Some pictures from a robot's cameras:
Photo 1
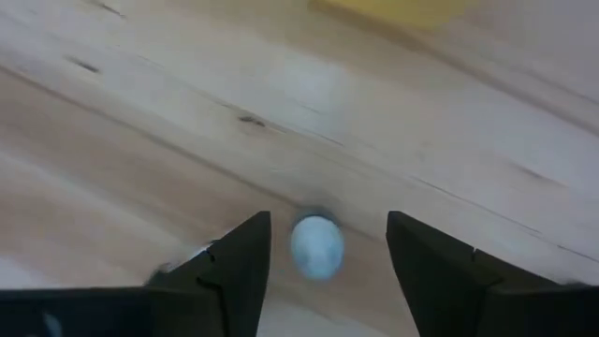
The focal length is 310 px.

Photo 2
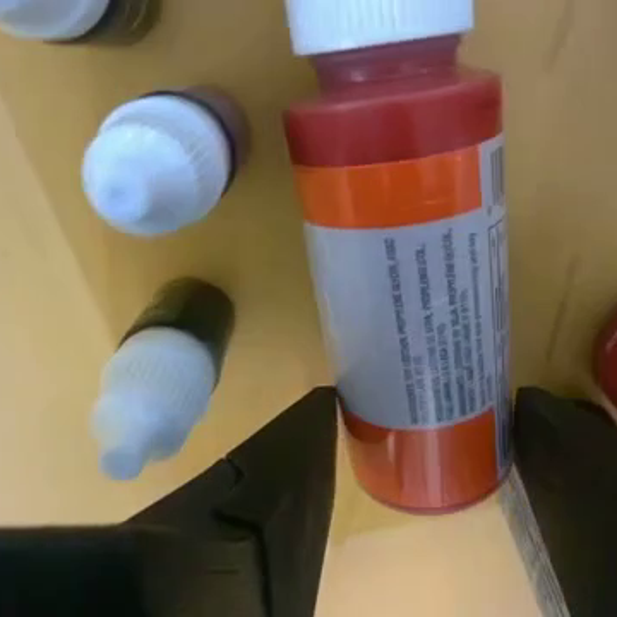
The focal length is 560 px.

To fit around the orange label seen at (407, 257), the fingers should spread 1 inch.
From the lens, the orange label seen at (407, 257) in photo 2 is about 3 inches away.
